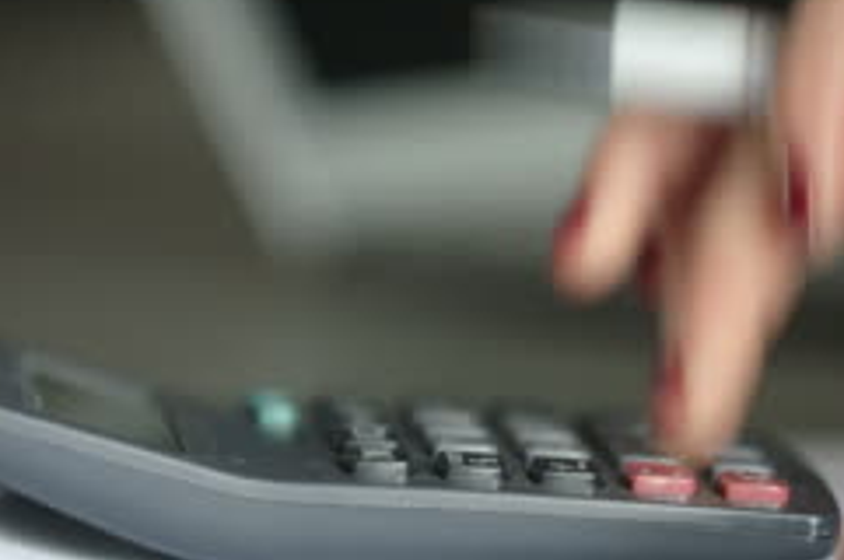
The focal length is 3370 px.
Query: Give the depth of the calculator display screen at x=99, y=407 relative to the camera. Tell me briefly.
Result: The z-distance from the camera to the calculator display screen at x=99, y=407 is 19.7 inches.
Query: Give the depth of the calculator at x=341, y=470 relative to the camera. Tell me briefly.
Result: The z-distance from the camera to the calculator at x=341, y=470 is 19.3 inches.
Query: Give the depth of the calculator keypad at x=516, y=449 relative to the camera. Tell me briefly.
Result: The z-distance from the camera to the calculator keypad at x=516, y=449 is 20.4 inches.
